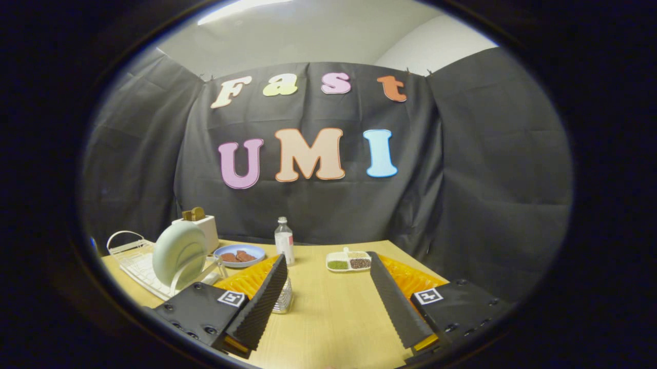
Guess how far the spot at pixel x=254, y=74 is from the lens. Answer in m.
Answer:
0.833 m
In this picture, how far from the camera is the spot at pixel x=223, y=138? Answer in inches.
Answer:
32.2 in
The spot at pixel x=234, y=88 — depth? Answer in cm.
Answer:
81.7 cm
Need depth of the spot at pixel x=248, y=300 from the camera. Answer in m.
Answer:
0.065 m
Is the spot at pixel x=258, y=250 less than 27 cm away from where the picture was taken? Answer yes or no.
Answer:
no
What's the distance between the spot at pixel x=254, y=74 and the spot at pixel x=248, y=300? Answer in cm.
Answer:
141.0 cm
